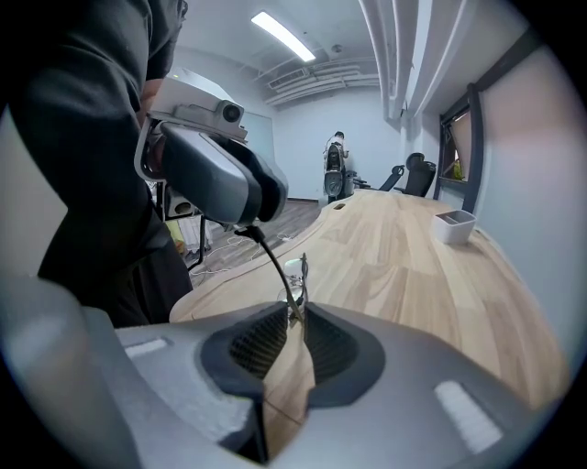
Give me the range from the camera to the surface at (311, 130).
2.85 m
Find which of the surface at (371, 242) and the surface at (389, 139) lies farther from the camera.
the surface at (389, 139)
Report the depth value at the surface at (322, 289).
0.22 m
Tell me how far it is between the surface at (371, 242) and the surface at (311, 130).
3.57 m
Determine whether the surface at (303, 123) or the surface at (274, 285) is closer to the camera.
the surface at (274, 285)
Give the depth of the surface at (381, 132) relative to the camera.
2.14 m
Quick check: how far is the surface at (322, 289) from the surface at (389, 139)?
3.31 m
